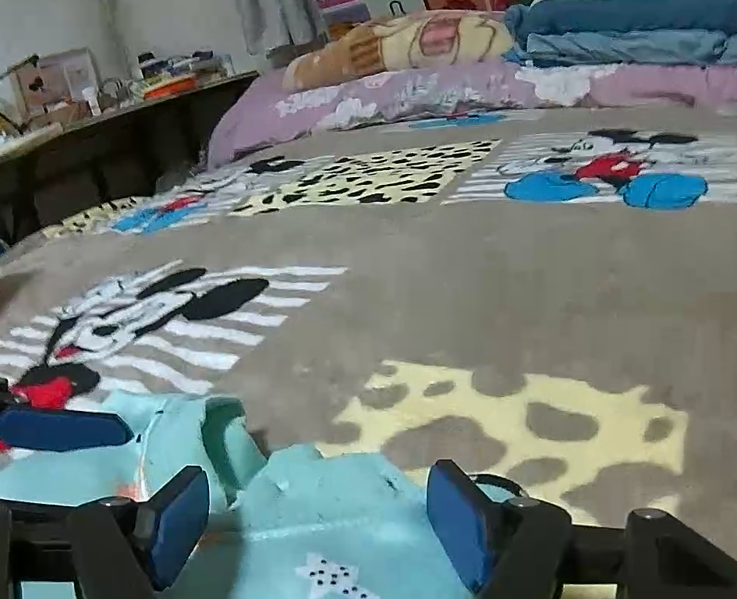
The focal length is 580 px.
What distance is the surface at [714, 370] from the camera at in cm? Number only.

21.2

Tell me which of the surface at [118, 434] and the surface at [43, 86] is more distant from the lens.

surface at [43, 86]

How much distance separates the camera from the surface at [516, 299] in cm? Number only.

31.1

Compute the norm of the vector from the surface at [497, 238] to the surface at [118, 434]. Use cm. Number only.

28.2

